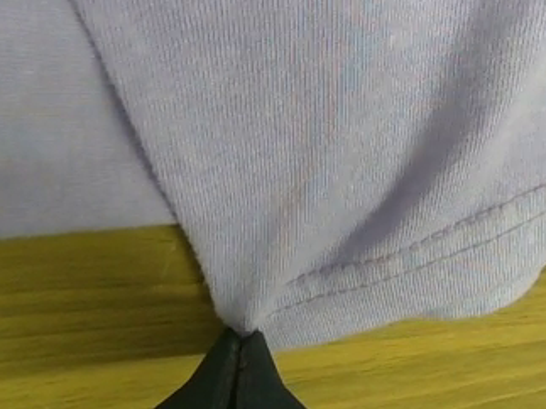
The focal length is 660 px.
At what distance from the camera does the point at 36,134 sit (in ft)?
0.337

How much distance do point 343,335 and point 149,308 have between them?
0.045m

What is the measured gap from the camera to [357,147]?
121 millimetres

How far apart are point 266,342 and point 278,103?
0.192ft

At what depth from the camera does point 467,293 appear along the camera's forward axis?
14.4 centimetres

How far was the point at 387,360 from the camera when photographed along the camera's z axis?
0.174 m

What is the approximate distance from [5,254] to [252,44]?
58mm

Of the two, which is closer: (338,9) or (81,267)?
(338,9)

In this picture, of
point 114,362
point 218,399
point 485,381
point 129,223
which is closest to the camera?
point 218,399

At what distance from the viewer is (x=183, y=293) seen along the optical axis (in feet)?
0.452

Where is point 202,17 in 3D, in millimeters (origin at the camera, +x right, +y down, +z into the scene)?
(-11, -27, 100)

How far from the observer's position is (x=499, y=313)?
177mm

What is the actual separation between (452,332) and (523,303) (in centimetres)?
2.1

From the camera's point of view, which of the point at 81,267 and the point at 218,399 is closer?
the point at 218,399

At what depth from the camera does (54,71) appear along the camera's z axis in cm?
9.9

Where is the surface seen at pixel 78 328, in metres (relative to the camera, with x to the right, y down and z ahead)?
(-0.040, 0.026, 0.134)

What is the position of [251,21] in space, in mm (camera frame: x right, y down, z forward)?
(-3, -28, 103)

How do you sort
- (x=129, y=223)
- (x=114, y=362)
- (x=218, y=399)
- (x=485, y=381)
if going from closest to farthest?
(x=218, y=399), (x=129, y=223), (x=114, y=362), (x=485, y=381)

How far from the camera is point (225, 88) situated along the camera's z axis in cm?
10.8

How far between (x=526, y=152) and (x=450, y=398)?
9.3 centimetres

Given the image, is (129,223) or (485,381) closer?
(129,223)

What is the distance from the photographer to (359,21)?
10.7 centimetres

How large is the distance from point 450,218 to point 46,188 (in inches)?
3.02
